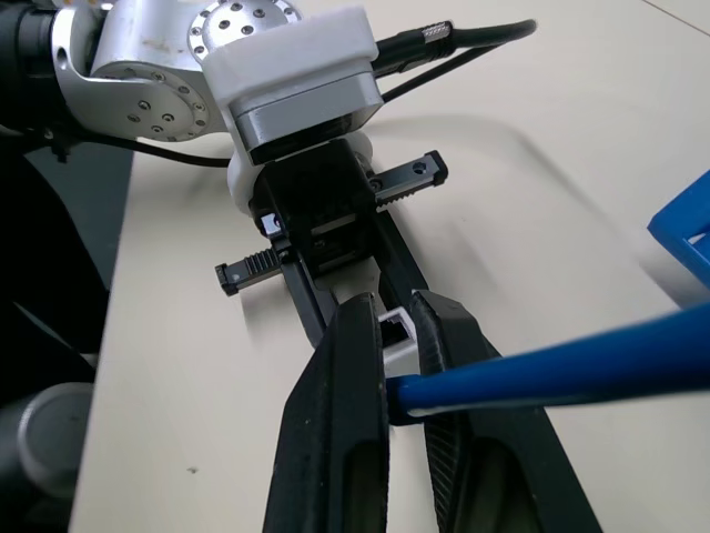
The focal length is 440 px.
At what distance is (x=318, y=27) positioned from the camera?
0.376 ft

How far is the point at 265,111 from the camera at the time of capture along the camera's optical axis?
0.116 m

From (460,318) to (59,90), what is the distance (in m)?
0.211

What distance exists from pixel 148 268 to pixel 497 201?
0.630 ft

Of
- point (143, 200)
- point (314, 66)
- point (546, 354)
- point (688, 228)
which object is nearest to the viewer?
point (546, 354)

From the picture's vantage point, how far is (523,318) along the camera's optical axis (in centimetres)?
18.7

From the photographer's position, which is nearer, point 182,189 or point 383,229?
point 383,229

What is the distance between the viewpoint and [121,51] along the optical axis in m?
0.177

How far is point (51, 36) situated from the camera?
18.5cm

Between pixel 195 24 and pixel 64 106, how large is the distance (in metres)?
0.078

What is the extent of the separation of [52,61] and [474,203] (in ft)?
0.679

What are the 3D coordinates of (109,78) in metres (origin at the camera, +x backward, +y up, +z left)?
(-0.186, 0.081, 0.103)

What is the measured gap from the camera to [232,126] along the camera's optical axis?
0.122 meters

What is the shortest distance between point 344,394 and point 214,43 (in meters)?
0.161

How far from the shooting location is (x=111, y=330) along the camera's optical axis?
221 mm

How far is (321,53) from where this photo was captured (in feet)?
0.376

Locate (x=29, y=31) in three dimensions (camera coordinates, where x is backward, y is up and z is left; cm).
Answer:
(-18.9, 10.2, 13.9)

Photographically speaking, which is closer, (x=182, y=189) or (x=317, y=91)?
(x=317, y=91)

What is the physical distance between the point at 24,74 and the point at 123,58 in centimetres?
5.4

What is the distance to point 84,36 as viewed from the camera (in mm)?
190

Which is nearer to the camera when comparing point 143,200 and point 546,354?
point 546,354

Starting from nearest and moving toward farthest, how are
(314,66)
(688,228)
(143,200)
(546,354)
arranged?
(546,354) → (314,66) → (688,228) → (143,200)

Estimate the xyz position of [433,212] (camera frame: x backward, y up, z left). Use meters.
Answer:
(-0.231, 0.028, -0.044)
